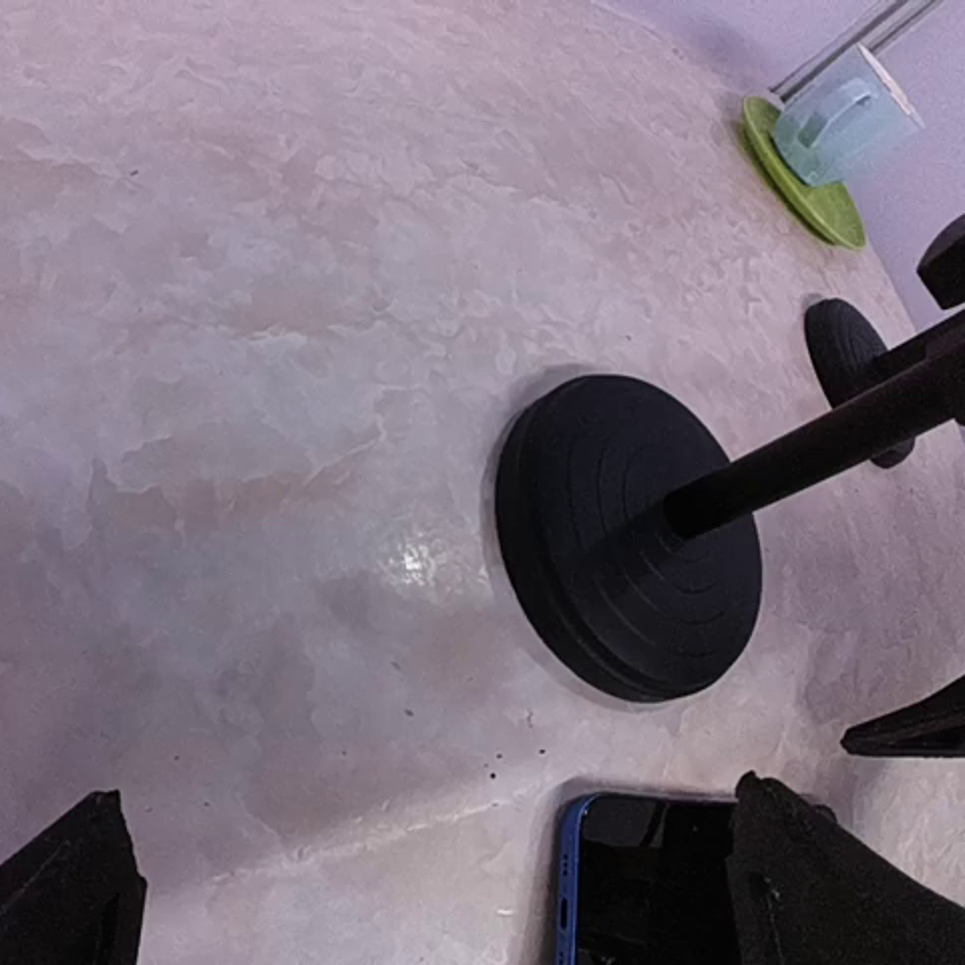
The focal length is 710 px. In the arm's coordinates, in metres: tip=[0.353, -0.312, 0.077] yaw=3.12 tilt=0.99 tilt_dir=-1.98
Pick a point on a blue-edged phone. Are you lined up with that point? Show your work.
Blue-edged phone: pixel (644, 893)
Spot straight below the gripper: (285, 817)
Gap right in the picture: about 0.106 m
Gap up in the picture: about -0.030 m
Picture right, in the arm's axes = (cos(yaw), sin(yaw)) = (cos(3.12), sin(3.12)) = (-1.000, 0.022)
Picture up, in the arm's axes = (-sin(yaw), cos(yaw)) = (-0.022, -1.000)
Move = gap right * picture right + gap up * picture up = 0.106 * (-1.000, 0.022) + (-0.030) * (-0.022, -1.000) = (-0.105, 0.032) m
Goal = tip + move = (0.353, -0.312) + (-0.105, 0.032) = (0.248, -0.280) m
Length of the move = sqrt((-0.105)^2 + 0.032^2) = 0.110 m
Lined up (within 0.02 m)? 0.110 >= 0.02, so no
